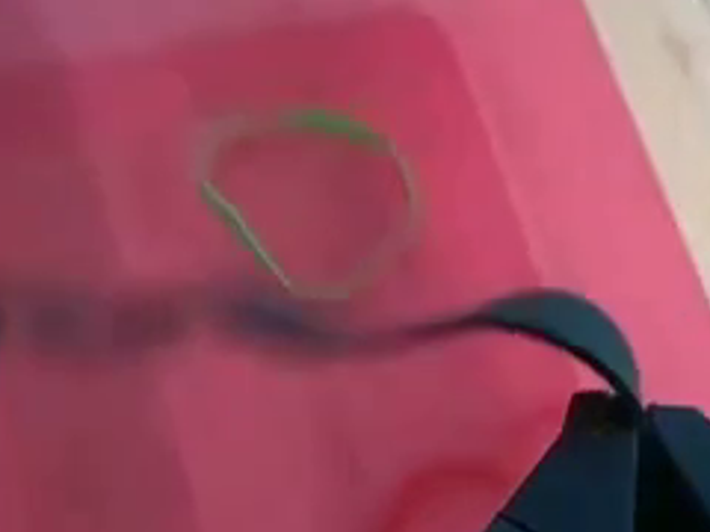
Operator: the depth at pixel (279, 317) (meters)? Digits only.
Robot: 0.266
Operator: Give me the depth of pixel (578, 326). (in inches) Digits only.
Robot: 10.7
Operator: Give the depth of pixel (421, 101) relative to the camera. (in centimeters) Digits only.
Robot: 29.4
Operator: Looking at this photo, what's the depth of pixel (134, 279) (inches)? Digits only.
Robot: 10.5
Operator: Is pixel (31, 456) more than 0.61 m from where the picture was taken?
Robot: No
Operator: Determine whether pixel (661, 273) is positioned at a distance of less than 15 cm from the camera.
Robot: No
